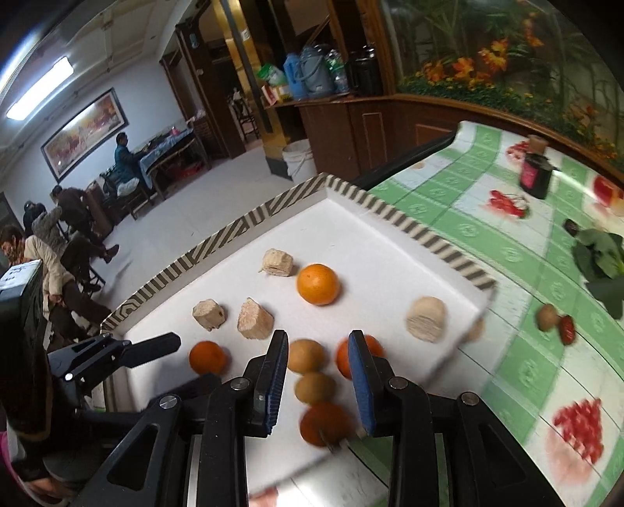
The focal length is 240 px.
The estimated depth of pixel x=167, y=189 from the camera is 311.6 cm.
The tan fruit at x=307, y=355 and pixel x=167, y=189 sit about 402.8 cm from each other.
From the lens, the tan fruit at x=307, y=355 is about 15.7 cm away.
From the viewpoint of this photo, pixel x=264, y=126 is 182.7 cm away.
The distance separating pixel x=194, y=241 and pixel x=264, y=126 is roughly 119.6 cm.
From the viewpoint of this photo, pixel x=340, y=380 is 15.9 cm away.
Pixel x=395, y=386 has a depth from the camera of 7.4 cm.
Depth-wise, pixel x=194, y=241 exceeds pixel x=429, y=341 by 167.5 cm.
